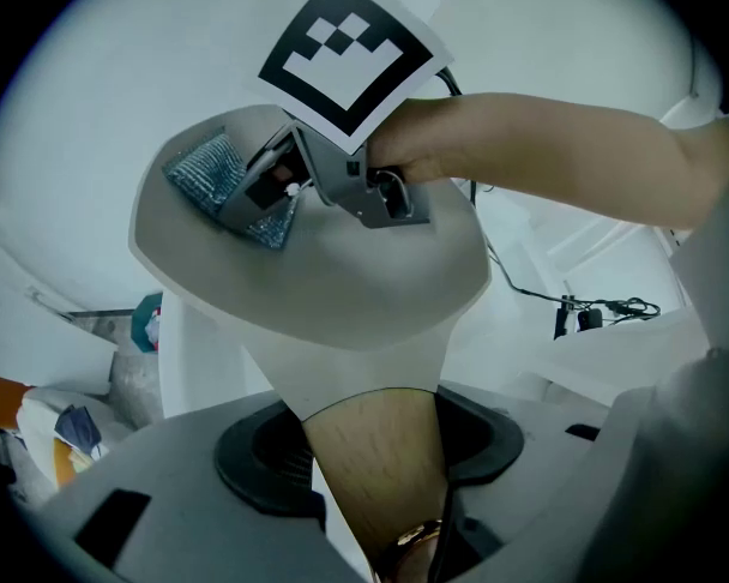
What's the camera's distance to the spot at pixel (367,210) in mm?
141
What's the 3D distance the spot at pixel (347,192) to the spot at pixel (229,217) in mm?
101
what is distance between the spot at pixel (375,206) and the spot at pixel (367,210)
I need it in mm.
8
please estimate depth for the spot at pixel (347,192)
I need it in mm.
120
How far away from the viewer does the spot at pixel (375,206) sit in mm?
138
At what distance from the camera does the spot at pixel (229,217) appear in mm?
126
